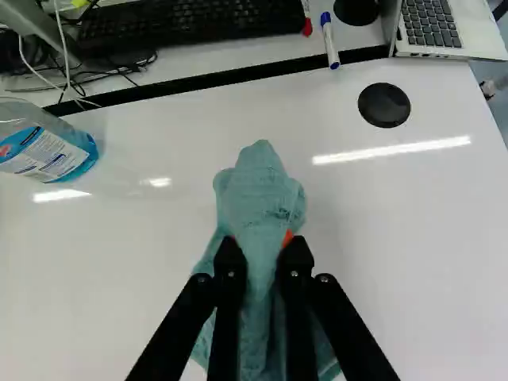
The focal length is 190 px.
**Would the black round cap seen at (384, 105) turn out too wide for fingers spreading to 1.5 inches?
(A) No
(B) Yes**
B

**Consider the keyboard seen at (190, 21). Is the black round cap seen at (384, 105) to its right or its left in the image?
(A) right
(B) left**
A

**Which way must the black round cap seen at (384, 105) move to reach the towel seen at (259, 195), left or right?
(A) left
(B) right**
A

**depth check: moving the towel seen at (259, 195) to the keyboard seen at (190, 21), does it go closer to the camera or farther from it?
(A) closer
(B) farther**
B

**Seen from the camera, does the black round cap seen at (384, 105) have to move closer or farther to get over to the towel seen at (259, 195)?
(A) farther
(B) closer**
B

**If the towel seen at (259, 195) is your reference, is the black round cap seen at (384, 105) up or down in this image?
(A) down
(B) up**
B

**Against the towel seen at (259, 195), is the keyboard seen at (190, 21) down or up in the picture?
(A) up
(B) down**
A

